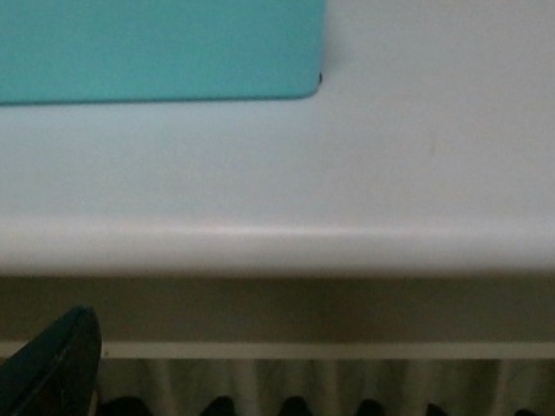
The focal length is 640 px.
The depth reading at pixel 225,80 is 33.5 centimetres.
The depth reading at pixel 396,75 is 37.8 centimetres.
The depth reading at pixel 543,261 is 25.6 centimetres.
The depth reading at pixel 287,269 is 25.7 centimetres.
